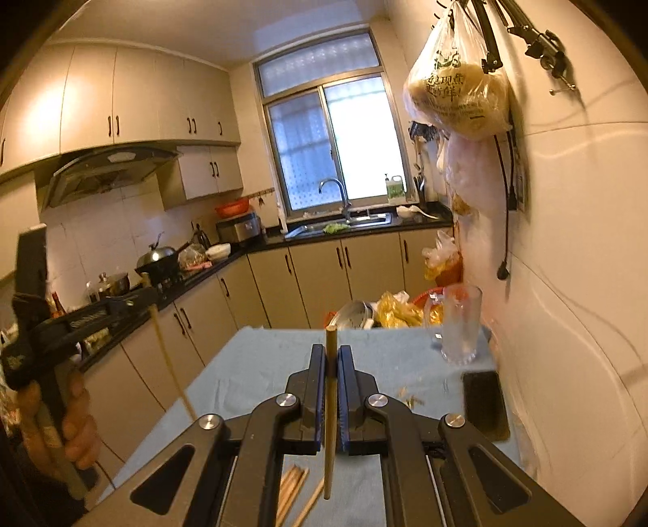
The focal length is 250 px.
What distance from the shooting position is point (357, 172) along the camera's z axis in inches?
76.60

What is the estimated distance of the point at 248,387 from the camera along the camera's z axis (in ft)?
1.685

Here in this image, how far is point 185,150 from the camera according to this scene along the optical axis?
4.626 ft

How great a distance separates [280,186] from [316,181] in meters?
0.335

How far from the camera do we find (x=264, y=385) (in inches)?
20.15

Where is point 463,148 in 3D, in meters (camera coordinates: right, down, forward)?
(0.356, -0.363, 0.514)

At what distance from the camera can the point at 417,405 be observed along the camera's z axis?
0.390 metres

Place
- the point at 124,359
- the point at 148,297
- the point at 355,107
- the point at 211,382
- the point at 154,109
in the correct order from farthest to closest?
the point at 355,107, the point at 154,109, the point at 124,359, the point at 211,382, the point at 148,297

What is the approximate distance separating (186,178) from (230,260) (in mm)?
701

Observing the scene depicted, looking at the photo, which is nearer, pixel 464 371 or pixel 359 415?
pixel 359 415

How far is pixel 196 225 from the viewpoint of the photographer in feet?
6.282

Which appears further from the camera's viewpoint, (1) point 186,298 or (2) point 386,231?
(2) point 386,231

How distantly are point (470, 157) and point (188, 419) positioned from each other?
93.0 cm

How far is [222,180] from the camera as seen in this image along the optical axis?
183.2 centimetres

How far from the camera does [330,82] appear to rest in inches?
63.50

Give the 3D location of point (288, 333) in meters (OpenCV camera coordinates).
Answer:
(-0.115, 0.135, 0.696)

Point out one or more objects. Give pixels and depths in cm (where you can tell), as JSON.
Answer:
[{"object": "glass mug", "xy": [461, 324]}, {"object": "dark phone", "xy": [484, 402], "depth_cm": 33.6}]

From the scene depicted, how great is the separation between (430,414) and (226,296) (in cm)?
145.7
